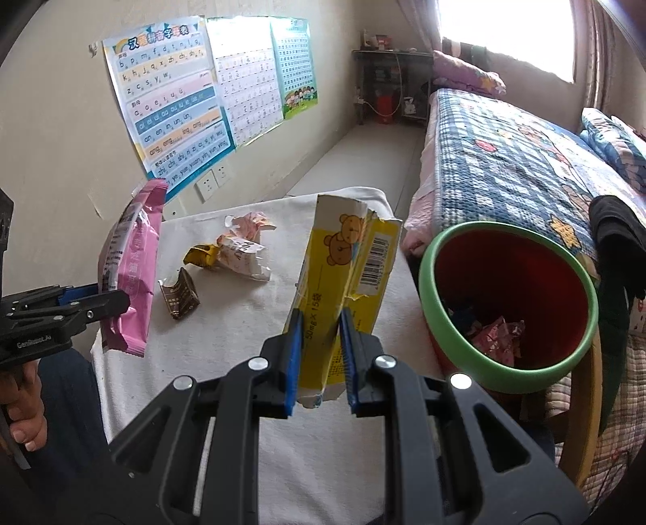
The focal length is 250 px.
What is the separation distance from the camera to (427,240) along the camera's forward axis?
0.362 meters

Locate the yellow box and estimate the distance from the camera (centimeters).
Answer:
[346, 274], 11.3 centimeters

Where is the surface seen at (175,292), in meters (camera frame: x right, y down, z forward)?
(-0.230, 0.062, 0.340)

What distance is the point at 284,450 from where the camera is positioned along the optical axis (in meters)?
0.199

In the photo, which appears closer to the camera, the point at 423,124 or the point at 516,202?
the point at 516,202

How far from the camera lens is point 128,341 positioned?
5.59 inches

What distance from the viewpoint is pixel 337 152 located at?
64.95 inches

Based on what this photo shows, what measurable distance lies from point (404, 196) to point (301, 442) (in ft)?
4.040

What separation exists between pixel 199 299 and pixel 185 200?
57.0 cm

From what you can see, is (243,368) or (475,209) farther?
(475,209)

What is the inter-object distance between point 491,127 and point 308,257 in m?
1.050

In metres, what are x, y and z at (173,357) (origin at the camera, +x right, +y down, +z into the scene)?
(-0.206, 0.145, 0.280)

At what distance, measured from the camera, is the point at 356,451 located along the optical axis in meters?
0.192

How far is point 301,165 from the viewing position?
1418 mm

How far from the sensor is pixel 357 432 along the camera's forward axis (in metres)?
0.208

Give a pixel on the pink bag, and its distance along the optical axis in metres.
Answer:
(134, 266), 0.159 metres

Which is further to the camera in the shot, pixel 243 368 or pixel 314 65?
pixel 314 65

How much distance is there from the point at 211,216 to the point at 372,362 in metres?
0.496

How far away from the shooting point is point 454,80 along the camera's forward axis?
1.370 metres
